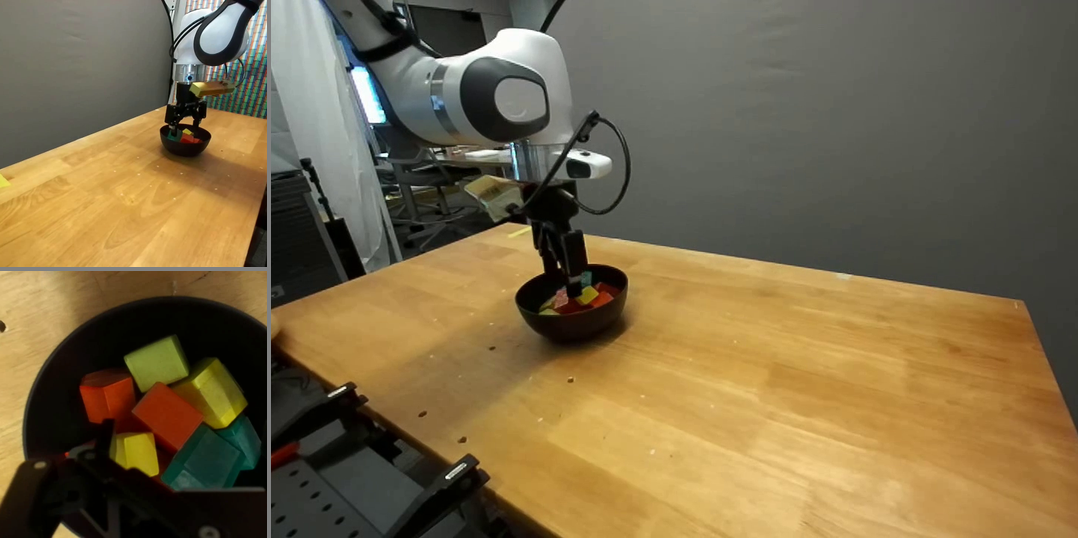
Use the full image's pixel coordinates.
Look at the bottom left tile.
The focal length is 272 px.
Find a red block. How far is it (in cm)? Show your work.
Pixel: (168, 415)
Opposite edges: (142, 398), (190, 436)
Apparent span = sqrt((190 - 142)**2 + (436 - 398)**2) = 61 px
True span ~ 3.8 cm
Distance = focal length * true span / apparent span = 272 * 3.8 / 61 = 16.9 cm
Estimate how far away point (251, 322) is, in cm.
14.6
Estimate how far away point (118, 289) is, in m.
0.193
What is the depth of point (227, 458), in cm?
17.6
